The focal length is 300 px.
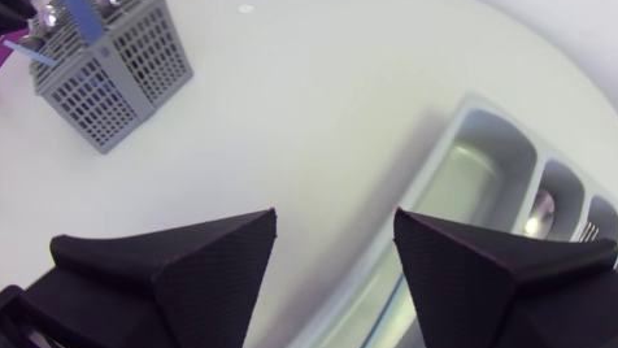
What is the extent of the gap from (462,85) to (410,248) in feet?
0.873

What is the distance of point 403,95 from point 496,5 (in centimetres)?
31.0

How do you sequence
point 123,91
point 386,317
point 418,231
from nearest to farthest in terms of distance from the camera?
point 418,231 < point 386,317 < point 123,91

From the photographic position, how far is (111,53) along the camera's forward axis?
0.641 ft

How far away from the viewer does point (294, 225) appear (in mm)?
239

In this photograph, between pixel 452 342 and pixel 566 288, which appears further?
pixel 452 342

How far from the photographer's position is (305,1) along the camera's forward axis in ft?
1.176

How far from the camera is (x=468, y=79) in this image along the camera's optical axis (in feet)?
0.965

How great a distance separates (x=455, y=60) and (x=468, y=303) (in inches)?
12.92

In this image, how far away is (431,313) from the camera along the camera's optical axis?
0.084m

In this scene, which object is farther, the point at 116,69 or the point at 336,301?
the point at 116,69

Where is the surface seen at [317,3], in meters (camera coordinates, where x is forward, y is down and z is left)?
(0.356, -0.232, -0.007)

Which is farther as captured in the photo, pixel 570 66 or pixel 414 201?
pixel 570 66

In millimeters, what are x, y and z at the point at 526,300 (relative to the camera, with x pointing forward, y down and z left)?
(43, 27, -42)

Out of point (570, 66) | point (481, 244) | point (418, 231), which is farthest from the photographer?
point (570, 66)

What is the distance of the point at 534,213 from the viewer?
20.0 cm

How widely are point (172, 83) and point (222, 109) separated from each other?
69 millimetres

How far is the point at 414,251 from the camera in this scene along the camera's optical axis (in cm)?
9.8

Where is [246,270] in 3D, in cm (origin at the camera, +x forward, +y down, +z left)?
(9.3, 3.2, 2.1)

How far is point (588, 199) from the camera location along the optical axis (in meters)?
0.169

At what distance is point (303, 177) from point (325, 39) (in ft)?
0.579

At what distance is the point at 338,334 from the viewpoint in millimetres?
201

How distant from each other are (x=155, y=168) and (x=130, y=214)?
0.053 m
